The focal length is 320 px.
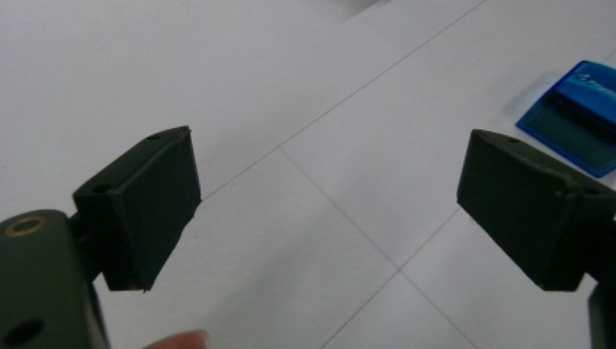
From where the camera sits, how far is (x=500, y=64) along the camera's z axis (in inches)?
8.39

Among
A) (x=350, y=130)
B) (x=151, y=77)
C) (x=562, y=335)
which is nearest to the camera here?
(x=562, y=335)

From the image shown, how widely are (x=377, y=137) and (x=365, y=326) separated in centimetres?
10.2

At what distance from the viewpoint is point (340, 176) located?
0.174 m

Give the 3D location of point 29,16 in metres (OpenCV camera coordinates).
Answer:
(-0.219, -0.124, 0.247)

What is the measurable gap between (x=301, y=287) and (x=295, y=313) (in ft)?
0.038

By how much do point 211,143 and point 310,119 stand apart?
0.061m

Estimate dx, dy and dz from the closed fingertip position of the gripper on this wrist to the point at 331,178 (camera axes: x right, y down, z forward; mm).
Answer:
(8, 6, 66)

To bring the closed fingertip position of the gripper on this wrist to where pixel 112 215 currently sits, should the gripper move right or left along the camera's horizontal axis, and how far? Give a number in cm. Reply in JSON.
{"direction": "left", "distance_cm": 4.5}

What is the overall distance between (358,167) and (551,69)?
15.5 cm

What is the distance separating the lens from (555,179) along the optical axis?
6.6 centimetres

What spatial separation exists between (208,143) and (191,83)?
52 millimetres

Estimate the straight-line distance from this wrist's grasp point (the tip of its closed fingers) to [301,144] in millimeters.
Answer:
79

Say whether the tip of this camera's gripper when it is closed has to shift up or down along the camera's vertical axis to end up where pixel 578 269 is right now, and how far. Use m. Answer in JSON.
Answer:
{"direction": "down", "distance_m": 0.025}

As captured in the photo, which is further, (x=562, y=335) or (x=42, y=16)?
(x=42, y=16)

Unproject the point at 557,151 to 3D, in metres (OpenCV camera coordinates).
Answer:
(0.141, -0.013, 0.177)

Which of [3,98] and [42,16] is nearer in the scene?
[3,98]

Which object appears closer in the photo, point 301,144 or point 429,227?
point 429,227

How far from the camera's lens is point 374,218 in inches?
6.39

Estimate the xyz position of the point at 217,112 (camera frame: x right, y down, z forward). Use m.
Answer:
(-0.057, -0.039, 0.198)

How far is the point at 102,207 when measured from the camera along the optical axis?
6.3 centimetres

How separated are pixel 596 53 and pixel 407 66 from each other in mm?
132

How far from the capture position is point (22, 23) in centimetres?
24.2

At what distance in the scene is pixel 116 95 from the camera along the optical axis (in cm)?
20.6

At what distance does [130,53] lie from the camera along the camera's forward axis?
0.741ft

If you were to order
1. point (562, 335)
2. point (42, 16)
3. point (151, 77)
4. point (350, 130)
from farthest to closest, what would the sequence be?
1. point (42, 16)
2. point (151, 77)
3. point (350, 130)
4. point (562, 335)

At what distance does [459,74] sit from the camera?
0.685ft
